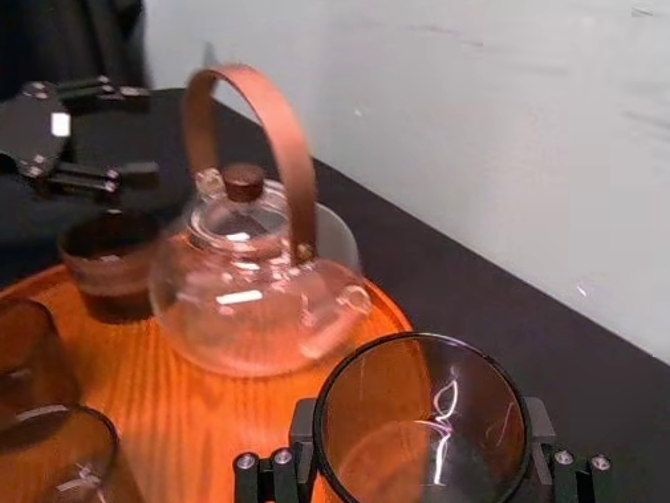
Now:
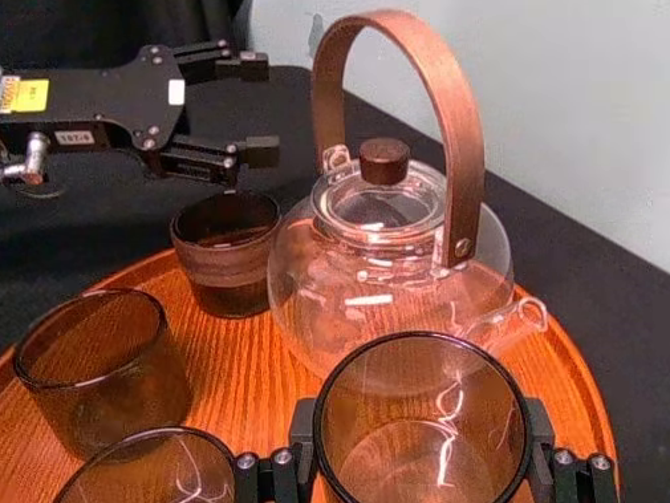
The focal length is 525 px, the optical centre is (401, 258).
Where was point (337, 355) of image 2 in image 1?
[214, 348]
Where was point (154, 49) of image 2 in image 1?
[39, 85]
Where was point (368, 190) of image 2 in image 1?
[233, 207]
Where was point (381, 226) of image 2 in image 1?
[246, 236]
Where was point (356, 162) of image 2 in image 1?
[223, 183]
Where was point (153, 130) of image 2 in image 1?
[38, 159]
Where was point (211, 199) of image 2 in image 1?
[96, 218]
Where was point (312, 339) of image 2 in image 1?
[191, 335]
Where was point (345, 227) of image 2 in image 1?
[215, 239]
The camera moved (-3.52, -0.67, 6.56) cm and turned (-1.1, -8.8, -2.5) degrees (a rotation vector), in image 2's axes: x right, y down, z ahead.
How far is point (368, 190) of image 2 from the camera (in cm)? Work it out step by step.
In image 1: (233, 207)
Lens distortion: small
Corrected for the turn = (233, 207) rotated by (1.1, 8.8, 2.5) degrees = (321, 193)
Shift in x = 321 - 368 = -47 px
Pixels from centre = 321 - 401 = -80 px
Depth = (focal length · move right - pixels from centre · move ahead) / shift = (525 · (-3.52) - (-80) · 6.56) / (-47) = (-1848 - (-524.8)) / (-47) = -1323.2 / (-47) = 28.2 cm
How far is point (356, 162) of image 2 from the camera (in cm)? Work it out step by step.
In image 1: (223, 183)
Lens distortion: small
Corrected for the turn = (223, 183) rotated by (1.1, 8.8, 2.5) degrees = (312, 170)
Shift in x = 312 - 356 = -44 px
Pixels from centre = 312 - 401 = -89 px
Depth = (focal length · move right - pixels from centre · move ahead) / shift = (525 · (-3.52) - (-89) · 6.56) / (-44) = (-1848 - (-583.84)) / (-44) = -1264.16 / (-44) = 28.7 cm
